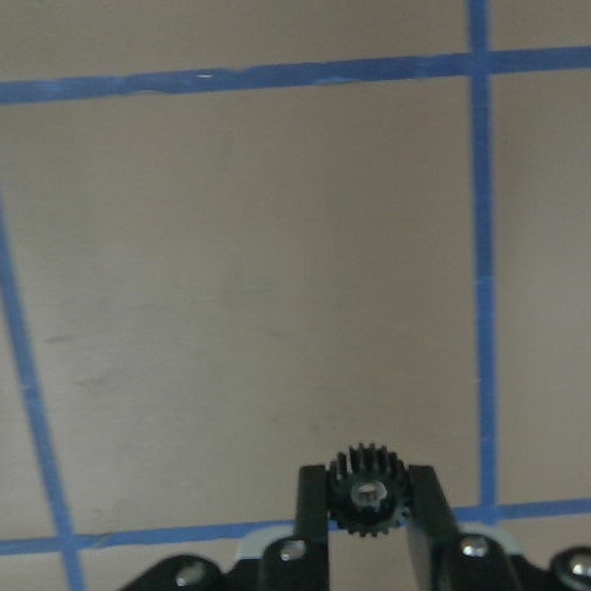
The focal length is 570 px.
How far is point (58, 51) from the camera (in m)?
0.261
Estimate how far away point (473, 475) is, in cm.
32.0
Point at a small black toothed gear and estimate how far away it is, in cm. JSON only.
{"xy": [368, 489], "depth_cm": 14.9}
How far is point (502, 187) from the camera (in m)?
0.282
